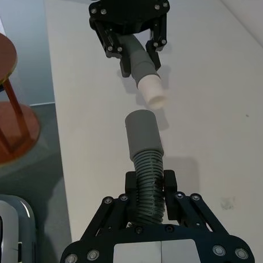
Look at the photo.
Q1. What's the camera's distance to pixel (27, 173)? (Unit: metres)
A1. The camera is 1.111 m from pixel (27, 173).

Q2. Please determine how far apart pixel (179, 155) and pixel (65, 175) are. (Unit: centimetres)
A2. 15.5 cm

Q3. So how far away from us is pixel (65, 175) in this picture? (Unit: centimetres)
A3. I'd estimate 27.8 cm.

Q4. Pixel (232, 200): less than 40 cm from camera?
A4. yep

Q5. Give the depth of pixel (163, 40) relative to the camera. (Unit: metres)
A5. Roughly 0.241 m.

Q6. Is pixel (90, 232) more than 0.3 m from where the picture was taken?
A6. nope

